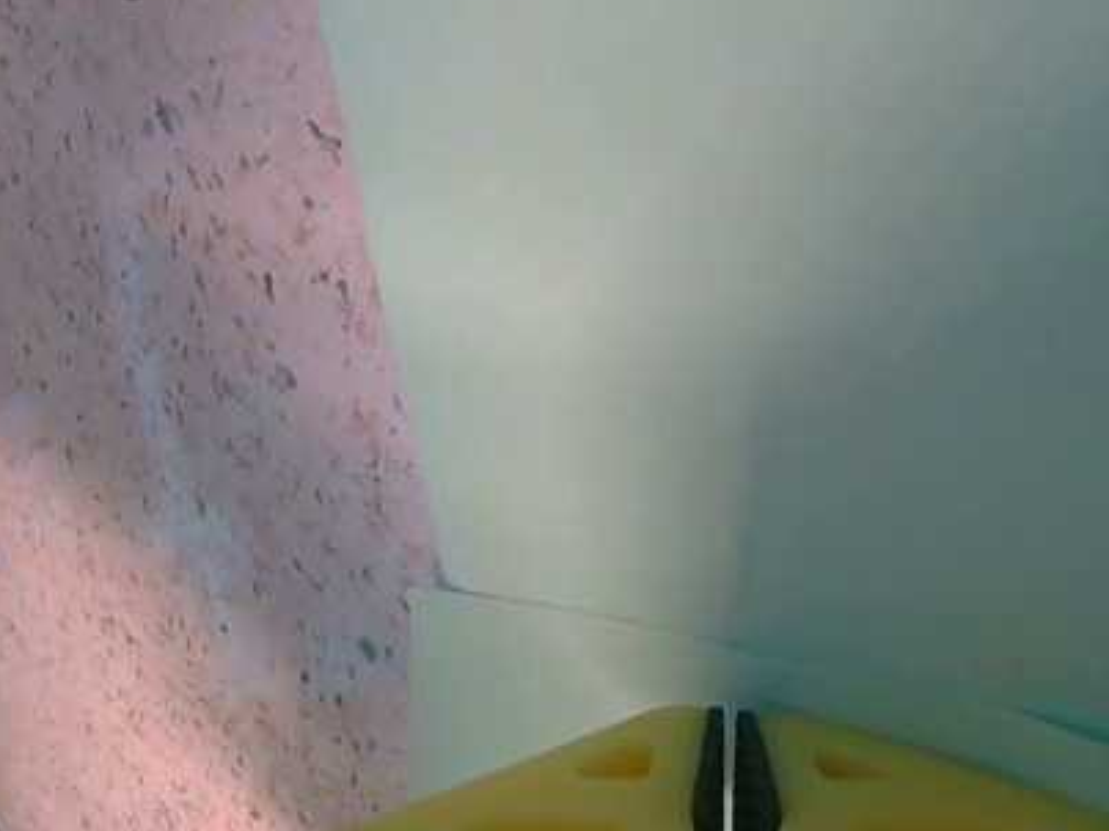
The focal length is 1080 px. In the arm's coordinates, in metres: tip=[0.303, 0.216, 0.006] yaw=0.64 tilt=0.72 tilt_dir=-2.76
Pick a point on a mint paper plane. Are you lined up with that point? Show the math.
Mint paper plane: pixel (970, 149)
Where the gripper would land if lowered straight down: (747, 751)
Error right in the picture ≈ 0.019 m
Error up in the picture ≈ 0.053 m
Picture right, in the arm's axes = (cos(yaw), sin(yaw)) = (cos(0.64), sin(0.64)) = (0.802, 0.597)
Picture up, in the arm's axes = (-sin(yaw), cos(yaw)) = (-0.597, 0.802)
Move = error right * picture right + error up * picture up = 0.019 * (0.802, 0.597) + 0.053 * (-0.597, 0.802) = (-0.016, 0.054) m
Target = tip + move = (0.303, 0.216) + (-0.016, 0.054) = (0.287, 0.270) m
Distance to move = sqrt((-0.016)^2 + 0.054^2) = 0.056 m
Lined up (within 0.02 m)? 0.056 >= 0.02, so no
